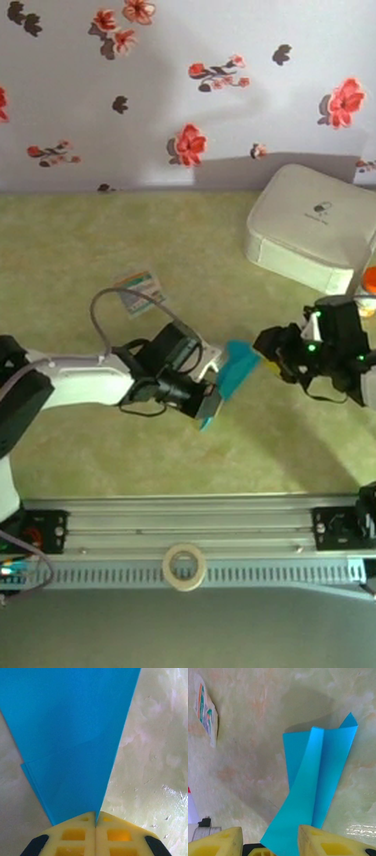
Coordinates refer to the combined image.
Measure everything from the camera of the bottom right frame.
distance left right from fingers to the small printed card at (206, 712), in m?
0.110 to the left
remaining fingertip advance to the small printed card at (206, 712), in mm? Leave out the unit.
236
